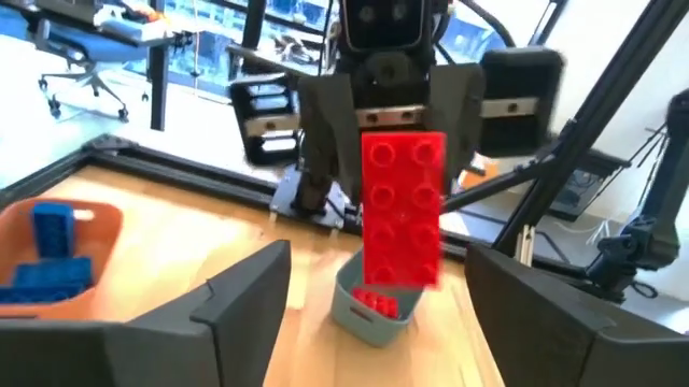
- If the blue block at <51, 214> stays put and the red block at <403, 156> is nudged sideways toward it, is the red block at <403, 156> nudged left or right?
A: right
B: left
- B
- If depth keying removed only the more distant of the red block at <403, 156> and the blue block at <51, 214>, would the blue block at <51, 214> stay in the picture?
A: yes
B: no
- B
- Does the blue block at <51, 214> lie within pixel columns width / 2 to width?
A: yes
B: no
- B
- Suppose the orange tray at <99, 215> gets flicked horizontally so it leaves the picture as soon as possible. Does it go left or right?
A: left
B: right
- A
